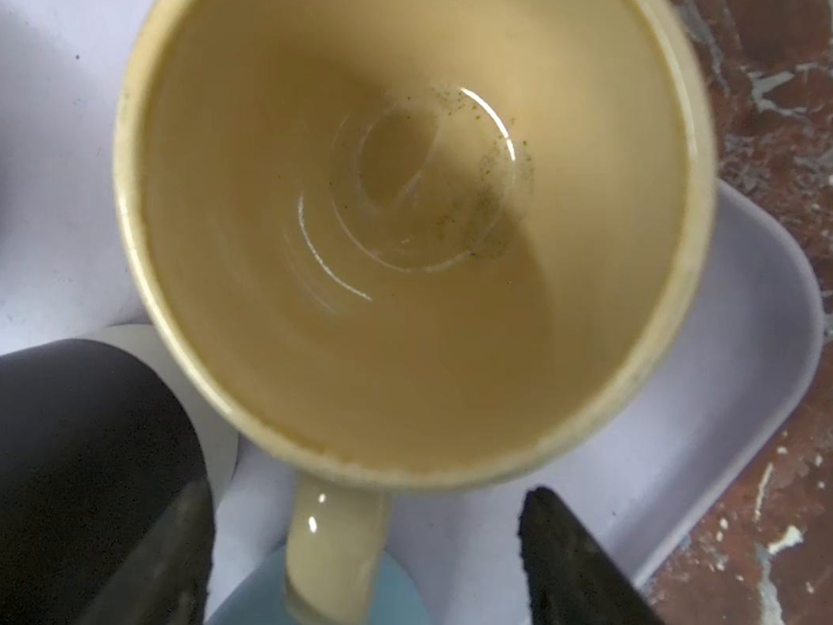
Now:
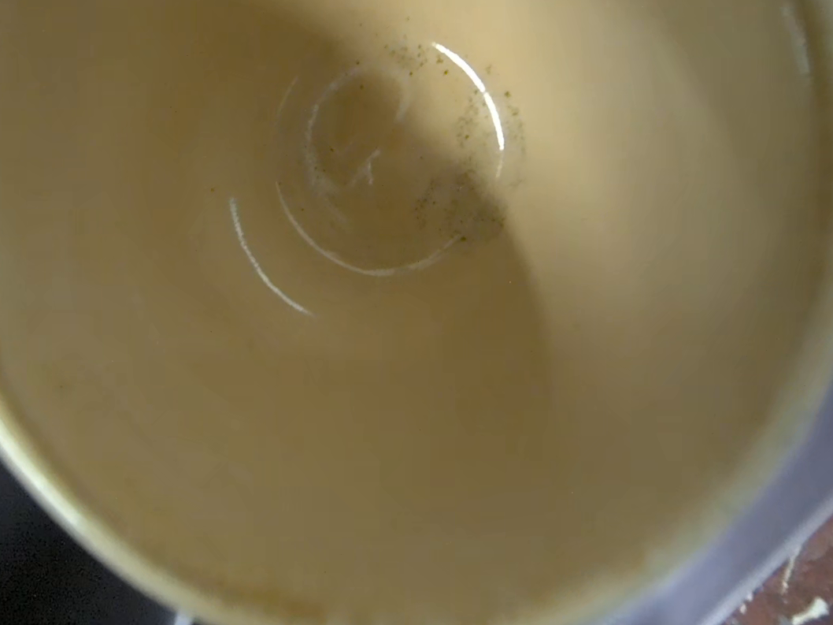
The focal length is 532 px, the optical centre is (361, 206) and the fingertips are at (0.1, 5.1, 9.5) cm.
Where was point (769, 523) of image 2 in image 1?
[726, 442]
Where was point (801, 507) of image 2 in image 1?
[751, 425]
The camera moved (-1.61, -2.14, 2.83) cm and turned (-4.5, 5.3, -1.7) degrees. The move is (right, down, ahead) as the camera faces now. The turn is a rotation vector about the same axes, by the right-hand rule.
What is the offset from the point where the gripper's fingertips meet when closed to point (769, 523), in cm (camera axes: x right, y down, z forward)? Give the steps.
Same point in image 1: (726, 442)
Lens distortion: small
With the camera's turn undone = (726, 442) rotated by (4.5, -5.3, 1.7) degrees = (642, 391)
Parallax in y = 391 - 523 = -132 px
Pixels from centre = 391 - 206 = 185 px
Depth = (focal length × move down - pixels from centre × move ahead) / parallax = (532 × (-2.14) - 185 × 2.83) / (-132) = (-1138.48 - 523.55) / (-132) = -1662.03 / (-132) = 12.6 cm
Right of the camera ≈ 9.7 cm
Down from the camera ≈ 7.0 cm
Offset = (right, down, depth) - fingertips = (9.7, 7.0, 12.6) - (0.1, 5.1, 9.5) = (9.6, 1.9, 3.1) cm
Would the fingertips close on that exact spot? no
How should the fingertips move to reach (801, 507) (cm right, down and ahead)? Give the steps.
Same point in image 1: (751, 425)
Lens distortion: small
With the camera's turn undone = (751, 425) rotated by (4.5, -5.3, 1.7) degrees = (665, 376)
Parallax in x = 665 - 801 = -136 px
Pixels from centre = 665 - 361 = 304 px
Depth = (focal length × move right - pixels from centre × move ahead) / parallax = (532 × (-1.61) - 304 × 2.83) / (-136) = (-856.52 - 860.32) / (-136) = -1716.84 / (-136) = 12.6 cm
Right of the camera ≈ 10.5 cm
Down from the camera ≈ 6.7 cm
Offset = (right, down, depth) - fingertips = (10.5, 6.7, 12.6) - (0.1, 5.1, 9.5) = (10.4, 1.6, 3.1) cm
Would the fingertips close on that exact spot? no
